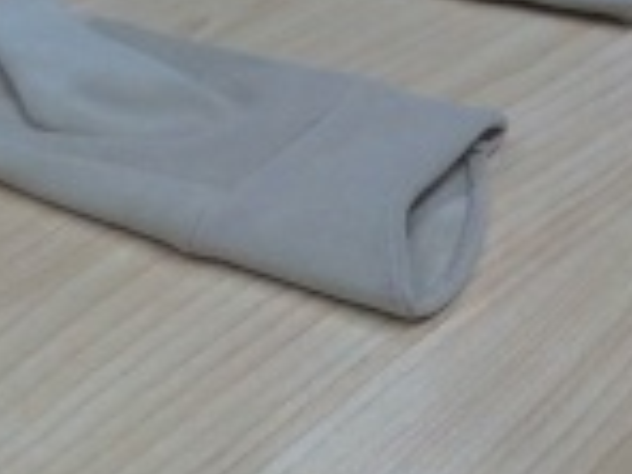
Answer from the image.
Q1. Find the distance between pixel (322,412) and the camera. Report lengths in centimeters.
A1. 17.9 centimeters

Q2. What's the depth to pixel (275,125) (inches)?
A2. 10.7 inches

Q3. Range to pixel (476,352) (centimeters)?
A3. 19.0 centimeters

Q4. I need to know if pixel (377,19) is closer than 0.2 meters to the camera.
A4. No

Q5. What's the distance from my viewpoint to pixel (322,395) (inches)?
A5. 7.2 inches

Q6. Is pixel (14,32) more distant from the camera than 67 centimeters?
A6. No

